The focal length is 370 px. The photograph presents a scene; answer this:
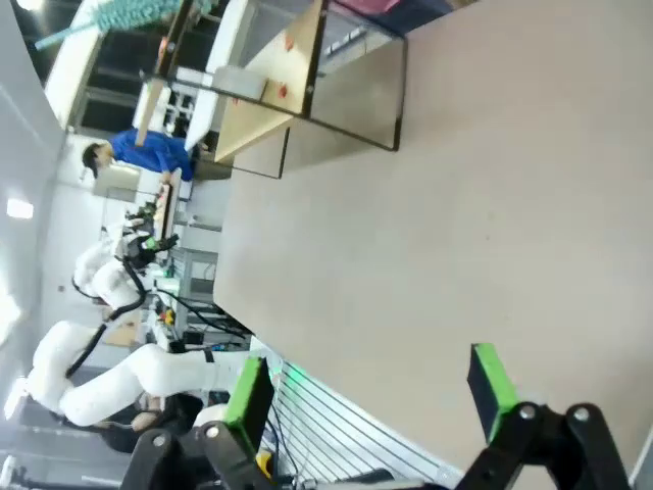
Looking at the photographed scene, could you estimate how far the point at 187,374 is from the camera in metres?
0.933

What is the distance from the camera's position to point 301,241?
28.29 inches

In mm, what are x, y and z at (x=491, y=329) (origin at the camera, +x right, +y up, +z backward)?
(179, -77, -357)

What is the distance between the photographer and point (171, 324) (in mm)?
2258

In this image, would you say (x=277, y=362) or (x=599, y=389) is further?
(x=277, y=362)

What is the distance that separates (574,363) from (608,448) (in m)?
0.270

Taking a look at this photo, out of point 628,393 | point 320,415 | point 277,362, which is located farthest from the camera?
point 277,362

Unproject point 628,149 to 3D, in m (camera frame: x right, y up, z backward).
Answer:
(0.274, 0.095, -0.240)

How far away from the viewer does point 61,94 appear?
11.845 feet

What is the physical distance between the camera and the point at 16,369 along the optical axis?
3296 millimetres

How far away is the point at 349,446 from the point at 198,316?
6.482ft

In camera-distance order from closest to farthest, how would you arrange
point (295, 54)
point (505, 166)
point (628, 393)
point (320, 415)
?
point (628, 393) < point (505, 166) < point (295, 54) < point (320, 415)

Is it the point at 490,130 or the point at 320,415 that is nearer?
the point at 490,130

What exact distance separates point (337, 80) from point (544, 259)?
531 millimetres

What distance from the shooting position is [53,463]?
10.452 feet

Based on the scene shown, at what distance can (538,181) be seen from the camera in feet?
1.065

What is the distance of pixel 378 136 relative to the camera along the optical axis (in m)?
0.547

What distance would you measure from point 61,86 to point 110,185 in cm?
154.9

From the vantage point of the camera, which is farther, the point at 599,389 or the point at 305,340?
the point at 305,340

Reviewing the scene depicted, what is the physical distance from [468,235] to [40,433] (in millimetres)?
5405

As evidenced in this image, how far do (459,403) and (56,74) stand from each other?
536.0cm

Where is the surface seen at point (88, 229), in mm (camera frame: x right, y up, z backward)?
(-3136, 363, -4348)

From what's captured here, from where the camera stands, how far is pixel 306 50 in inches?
16.99
